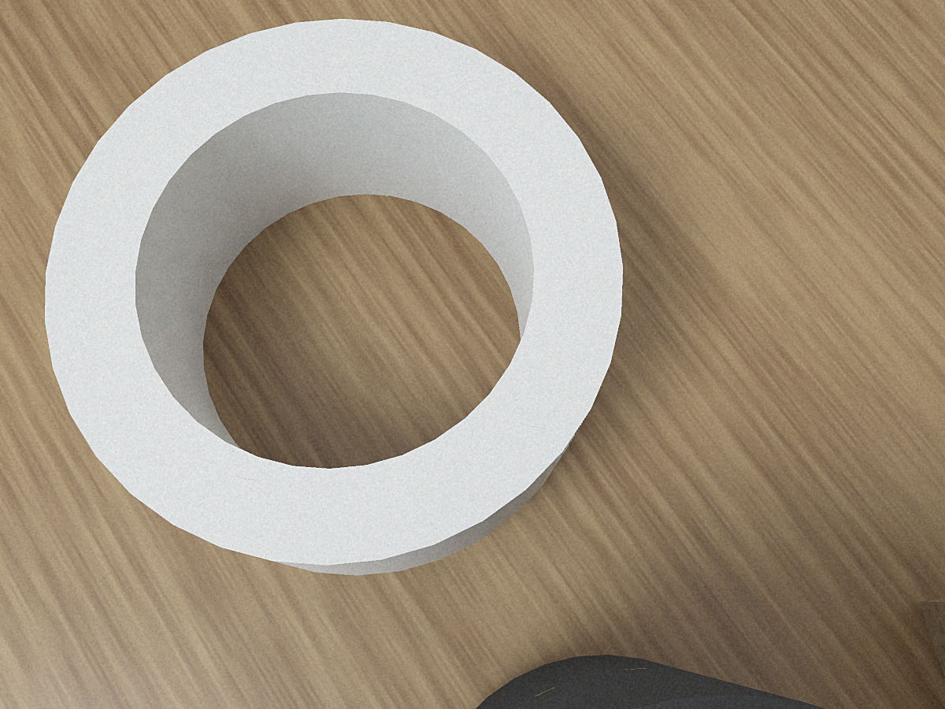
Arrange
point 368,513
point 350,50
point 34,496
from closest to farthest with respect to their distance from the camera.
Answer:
point 368,513, point 350,50, point 34,496

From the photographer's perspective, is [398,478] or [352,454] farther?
[352,454]

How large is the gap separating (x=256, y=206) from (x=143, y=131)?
0.039 metres

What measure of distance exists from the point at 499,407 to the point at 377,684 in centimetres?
7.5

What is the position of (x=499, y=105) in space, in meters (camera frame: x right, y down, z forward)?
(0.005, -0.050, 0.190)

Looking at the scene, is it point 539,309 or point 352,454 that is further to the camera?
point 352,454

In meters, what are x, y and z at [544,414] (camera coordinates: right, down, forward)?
(0.013, 0.011, 0.173)

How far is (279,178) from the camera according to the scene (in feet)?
0.715

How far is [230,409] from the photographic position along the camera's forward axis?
22.2 cm

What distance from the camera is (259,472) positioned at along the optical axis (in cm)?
17.0

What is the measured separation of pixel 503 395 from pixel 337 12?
0.131 meters

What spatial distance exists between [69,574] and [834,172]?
0.207 m

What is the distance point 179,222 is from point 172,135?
19mm

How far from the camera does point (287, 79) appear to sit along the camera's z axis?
0.627 ft

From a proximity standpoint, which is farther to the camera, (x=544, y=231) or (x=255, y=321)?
(x=255, y=321)

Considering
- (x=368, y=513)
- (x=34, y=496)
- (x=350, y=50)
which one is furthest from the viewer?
(x=34, y=496)

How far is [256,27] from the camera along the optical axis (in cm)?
24.9

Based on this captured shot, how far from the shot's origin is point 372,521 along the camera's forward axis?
0.168 m

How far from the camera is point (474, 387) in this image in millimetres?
224

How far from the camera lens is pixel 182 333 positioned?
20.9 centimetres

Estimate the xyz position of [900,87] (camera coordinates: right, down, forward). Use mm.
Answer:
(111, -69, 246)

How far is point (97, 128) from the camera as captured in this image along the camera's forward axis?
9.50 inches

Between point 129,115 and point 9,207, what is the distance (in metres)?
0.067
